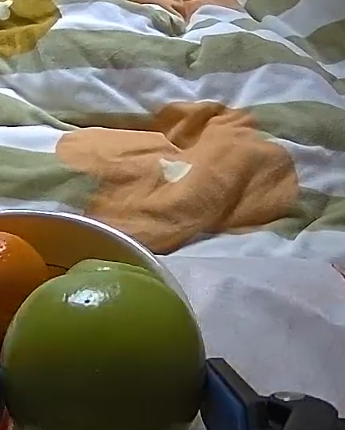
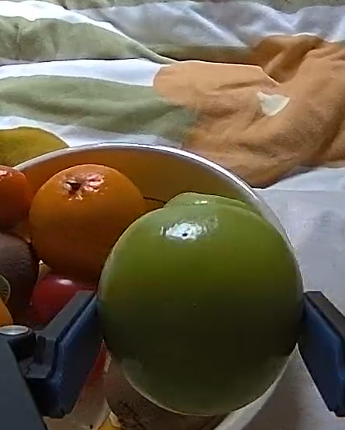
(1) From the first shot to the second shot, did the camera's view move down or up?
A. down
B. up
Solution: A
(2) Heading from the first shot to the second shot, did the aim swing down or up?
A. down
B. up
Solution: A
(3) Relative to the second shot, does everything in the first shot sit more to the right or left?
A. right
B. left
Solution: B
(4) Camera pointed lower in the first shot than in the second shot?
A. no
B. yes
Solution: A
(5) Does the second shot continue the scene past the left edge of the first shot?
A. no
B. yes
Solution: B
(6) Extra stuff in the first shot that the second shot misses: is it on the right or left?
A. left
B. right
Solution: B
